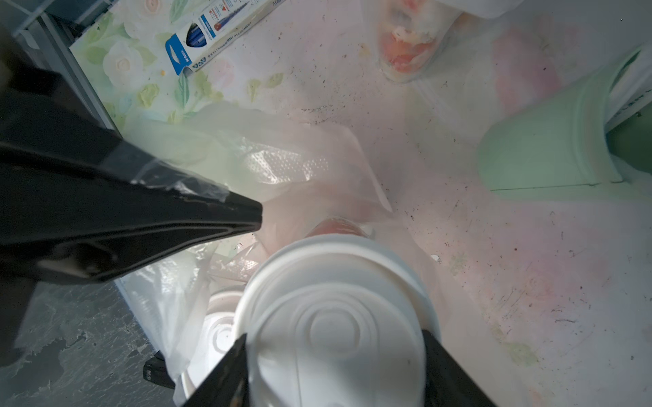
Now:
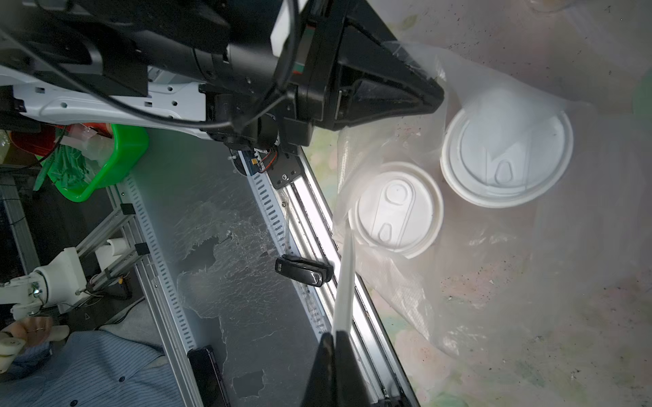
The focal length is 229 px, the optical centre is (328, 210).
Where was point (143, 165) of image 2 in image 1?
out of view
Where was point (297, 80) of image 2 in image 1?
moved
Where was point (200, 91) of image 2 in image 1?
out of view
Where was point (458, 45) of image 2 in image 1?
[327, 107]
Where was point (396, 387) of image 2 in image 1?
out of view
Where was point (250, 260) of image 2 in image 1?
[115, 364]
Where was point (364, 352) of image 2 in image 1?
out of view
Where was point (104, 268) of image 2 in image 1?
out of view
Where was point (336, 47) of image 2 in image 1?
moved
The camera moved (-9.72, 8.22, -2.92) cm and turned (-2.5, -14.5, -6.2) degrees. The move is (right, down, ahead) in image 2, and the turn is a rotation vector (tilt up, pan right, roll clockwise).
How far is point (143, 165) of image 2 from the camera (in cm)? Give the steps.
Match in image 1: out of view, so can't triangulate
Estimated depth ≈ 59.0 cm
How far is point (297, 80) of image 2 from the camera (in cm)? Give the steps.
Match in image 1: it moved, so can't triangulate
Estimated depth ≈ 12.7 cm
